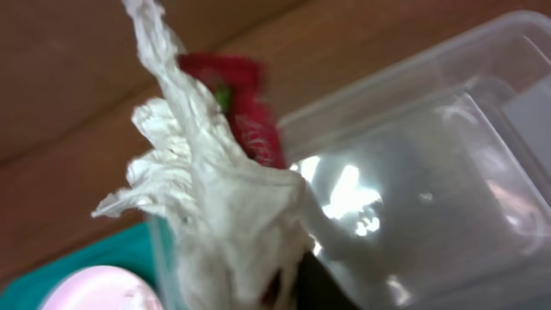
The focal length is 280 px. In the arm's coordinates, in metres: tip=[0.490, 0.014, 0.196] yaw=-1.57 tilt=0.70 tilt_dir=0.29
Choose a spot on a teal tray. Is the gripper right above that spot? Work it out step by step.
Teal tray: pixel (123, 251)
Going straight down, the gripper lands at: (318, 234)
Gap right in the picture: about -0.233 m
Gap up in the picture: about -0.024 m
Picture right, in the arm's axes = (cos(yaw), sin(yaw)) = (cos(-1.57), sin(-1.57)) = (0.001, -1.000)
Picture up, in the arm's axes = (-sin(yaw), cos(yaw)) = (1.000, 0.001)
Move = gap right * picture right + gap up * picture up = -0.233 * (0.001, -1.000) + (-0.024) * (1.000, 0.001) = (-0.024, 0.233) m
Goal = tip + move = (0.490, 0.014) + (-0.024, 0.233) = (0.466, 0.247) m
Length of the move = sqrt((-0.024)^2 + 0.233^2) = 0.234 m
Lined up (within 0.02 m)? 0.234 >= 0.02, so no
